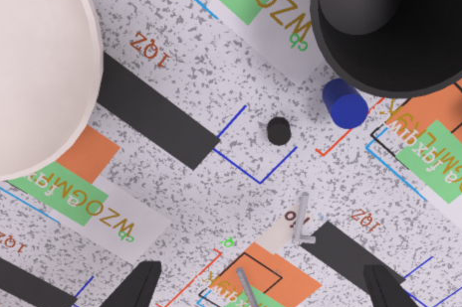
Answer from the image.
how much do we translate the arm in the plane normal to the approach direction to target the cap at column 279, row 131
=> Slide 0.9 centimetres right and 0.3 centimetres up.
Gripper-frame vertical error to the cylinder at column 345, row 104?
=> 2.8 centimetres up.
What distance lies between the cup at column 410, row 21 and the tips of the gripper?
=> It measures 14.9 centimetres.
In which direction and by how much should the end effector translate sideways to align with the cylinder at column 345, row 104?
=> For the cylinder at column 345, row 104: 4.5 centimetres right.
